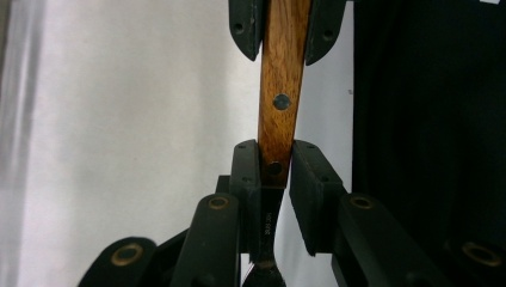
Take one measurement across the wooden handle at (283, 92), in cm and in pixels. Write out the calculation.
Physical size: about 1.2 cm
Edges: (261, 90), (299, 94)
Size in pixels = sqrt((299 - 261)^2 + (94 - 90)^2) = 38 px
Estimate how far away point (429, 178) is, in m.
0.190
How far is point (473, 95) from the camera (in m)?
0.174
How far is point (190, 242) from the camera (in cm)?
5.3
